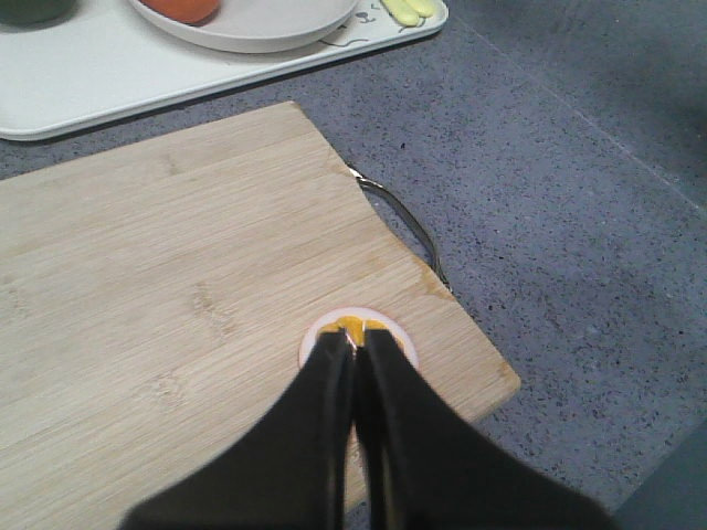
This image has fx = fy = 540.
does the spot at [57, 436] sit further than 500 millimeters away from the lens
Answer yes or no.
no

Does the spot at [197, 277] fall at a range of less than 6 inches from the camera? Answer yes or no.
no

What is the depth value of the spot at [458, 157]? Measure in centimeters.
approx. 39.0 centimeters

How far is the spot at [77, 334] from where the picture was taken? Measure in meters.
approx. 0.255 meters

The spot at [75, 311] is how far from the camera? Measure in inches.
approx. 10.3 inches

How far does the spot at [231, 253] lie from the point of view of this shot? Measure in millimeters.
approx. 294 millimeters

